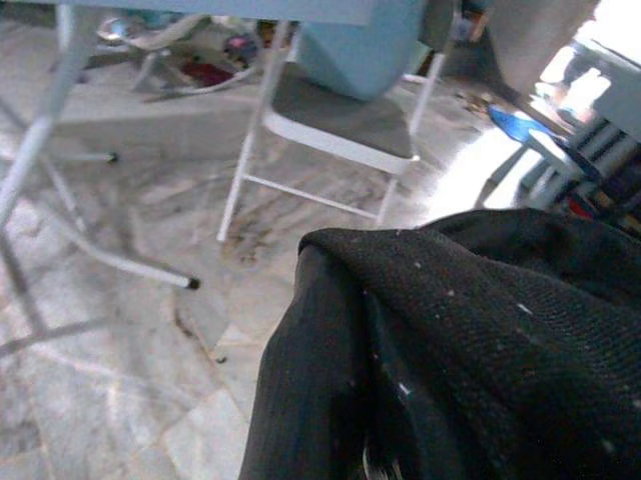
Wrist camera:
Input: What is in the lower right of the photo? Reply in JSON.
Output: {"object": "black fabric"}
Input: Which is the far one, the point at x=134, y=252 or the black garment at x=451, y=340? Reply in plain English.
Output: It's the point at x=134, y=252.
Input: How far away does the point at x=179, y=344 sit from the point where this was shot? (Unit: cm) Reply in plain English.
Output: Depth: 86.1 cm.
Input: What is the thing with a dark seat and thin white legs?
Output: A folding chair
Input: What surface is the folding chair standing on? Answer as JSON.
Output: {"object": "folding chair", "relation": "on", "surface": "tiled floor"}
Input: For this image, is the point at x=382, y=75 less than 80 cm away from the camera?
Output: No
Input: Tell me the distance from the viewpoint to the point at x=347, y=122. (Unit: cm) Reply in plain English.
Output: 94.2 cm.
